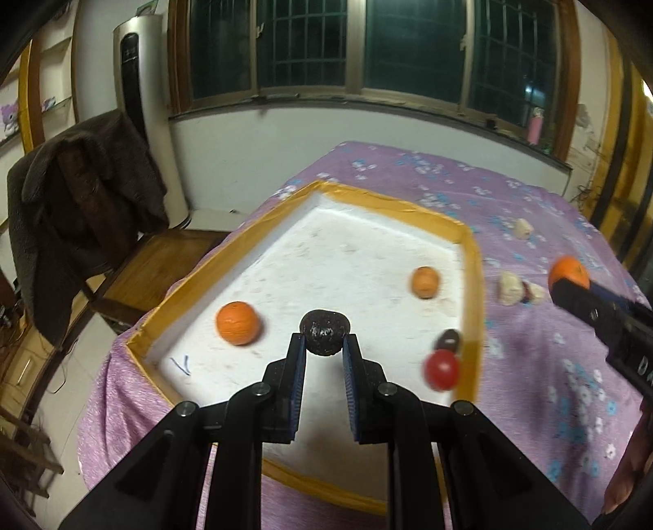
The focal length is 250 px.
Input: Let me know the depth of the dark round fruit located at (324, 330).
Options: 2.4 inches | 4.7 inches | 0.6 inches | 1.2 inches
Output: 4.7 inches
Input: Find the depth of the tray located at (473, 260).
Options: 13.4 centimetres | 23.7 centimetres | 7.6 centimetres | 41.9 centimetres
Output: 23.7 centimetres
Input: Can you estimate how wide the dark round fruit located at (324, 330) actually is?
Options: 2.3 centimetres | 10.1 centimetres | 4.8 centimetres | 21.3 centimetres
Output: 2.3 centimetres
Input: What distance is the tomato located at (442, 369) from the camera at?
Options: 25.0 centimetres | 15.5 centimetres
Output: 15.5 centimetres
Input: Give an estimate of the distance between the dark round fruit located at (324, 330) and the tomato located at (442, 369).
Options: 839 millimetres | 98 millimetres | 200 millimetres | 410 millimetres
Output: 98 millimetres
